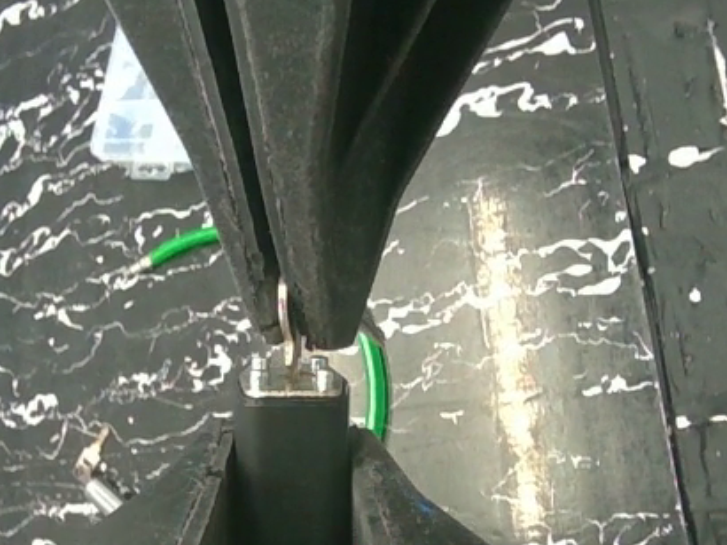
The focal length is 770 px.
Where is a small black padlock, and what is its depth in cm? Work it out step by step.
Location: (291, 455)
Endpoints: (234, 472), (350, 472)
Size in the image = 350 - 234 = 116 px
True size ≈ 1.8 cm
Depth = focal length · true size / size in the image = 770 · 1.8 / 116 = 11.9 cm
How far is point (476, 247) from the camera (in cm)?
53.8
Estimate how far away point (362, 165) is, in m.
0.12
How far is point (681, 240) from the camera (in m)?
0.48
